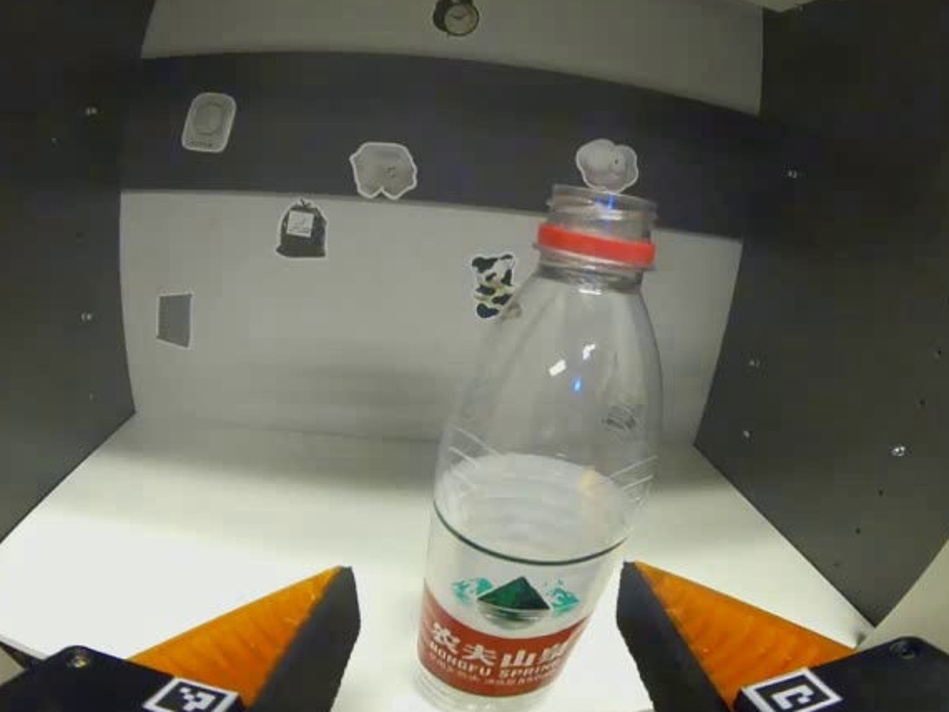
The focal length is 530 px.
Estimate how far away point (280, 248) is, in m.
0.352
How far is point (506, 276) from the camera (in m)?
0.375
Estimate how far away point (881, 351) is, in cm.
24.0
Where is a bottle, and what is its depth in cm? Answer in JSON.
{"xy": [540, 463], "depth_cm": 12.4}
